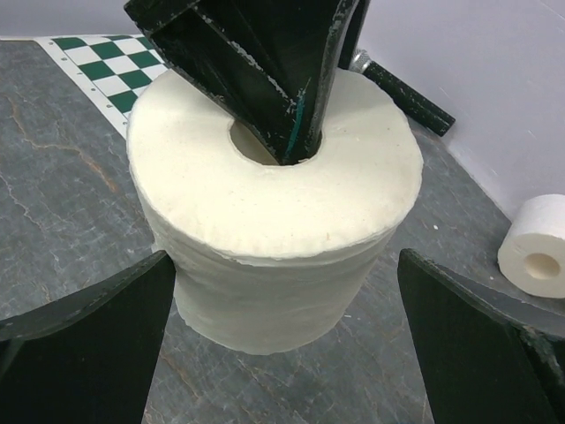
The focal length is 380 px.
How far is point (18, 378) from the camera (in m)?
0.063
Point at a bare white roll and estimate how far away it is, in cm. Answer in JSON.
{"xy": [548, 249], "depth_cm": 46.2}
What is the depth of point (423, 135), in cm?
67.3
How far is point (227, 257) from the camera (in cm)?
11.5
